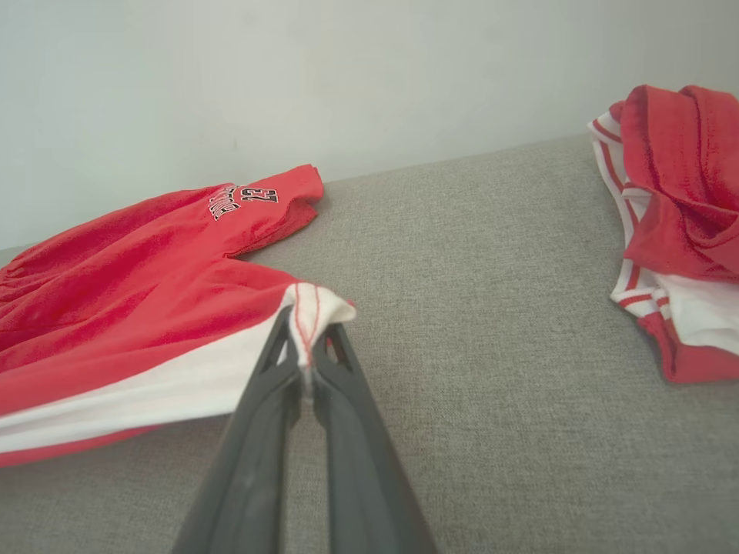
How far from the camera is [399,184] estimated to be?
24.3 cm

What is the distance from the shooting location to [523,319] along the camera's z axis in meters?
0.17

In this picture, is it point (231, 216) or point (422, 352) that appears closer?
point (422, 352)

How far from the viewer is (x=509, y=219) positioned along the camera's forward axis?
20.7cm

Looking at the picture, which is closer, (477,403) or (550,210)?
(477,403)

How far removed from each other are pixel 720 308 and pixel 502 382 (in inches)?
3.05

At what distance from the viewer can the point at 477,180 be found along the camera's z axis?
23.1 centimetres

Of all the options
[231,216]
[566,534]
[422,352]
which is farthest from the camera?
[231,216]

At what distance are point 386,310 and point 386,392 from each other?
4.0cm

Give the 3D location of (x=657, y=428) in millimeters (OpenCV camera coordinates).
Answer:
(98, 52, 139)

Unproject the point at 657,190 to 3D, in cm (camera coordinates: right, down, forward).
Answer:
(11.1, -3.4, 15.9)

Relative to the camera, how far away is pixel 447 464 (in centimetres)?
13.9

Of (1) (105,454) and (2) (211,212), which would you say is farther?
(2) (211,212)

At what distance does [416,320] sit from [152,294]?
0.15m

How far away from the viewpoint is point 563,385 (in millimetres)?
151

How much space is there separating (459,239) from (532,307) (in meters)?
0.05

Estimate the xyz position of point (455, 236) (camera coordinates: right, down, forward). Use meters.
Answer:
(0.044, -0.021, 0.205)

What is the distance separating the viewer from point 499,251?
19.4 centimetres

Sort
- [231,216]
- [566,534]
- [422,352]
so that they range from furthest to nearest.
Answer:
1. [231,216]
2. [422,352]
3. [566,534]

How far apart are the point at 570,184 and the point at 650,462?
140 mm

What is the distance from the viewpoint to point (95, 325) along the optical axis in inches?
7.44

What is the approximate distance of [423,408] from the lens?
0.496 feet

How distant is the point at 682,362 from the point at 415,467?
0.10 meters
